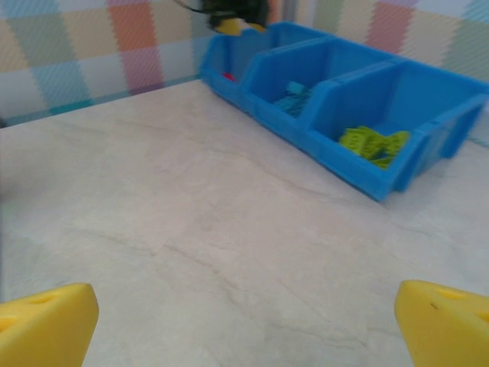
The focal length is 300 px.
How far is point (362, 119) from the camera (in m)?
0.52
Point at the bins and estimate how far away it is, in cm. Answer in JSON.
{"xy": [382, 184], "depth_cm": 36.3}
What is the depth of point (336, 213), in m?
0.39
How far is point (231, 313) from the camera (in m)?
0.29
